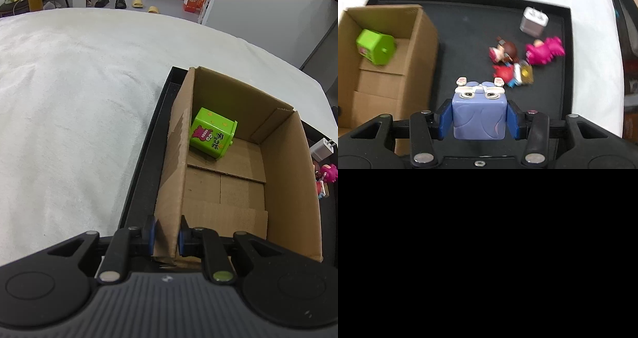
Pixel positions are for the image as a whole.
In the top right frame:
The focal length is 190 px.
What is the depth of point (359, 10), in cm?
23.7
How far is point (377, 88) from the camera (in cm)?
28.5
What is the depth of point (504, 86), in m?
0.288
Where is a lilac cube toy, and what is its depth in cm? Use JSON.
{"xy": [478, 114], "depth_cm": 12.1}
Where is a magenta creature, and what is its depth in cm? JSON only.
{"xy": [544, 50], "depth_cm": 27.3}
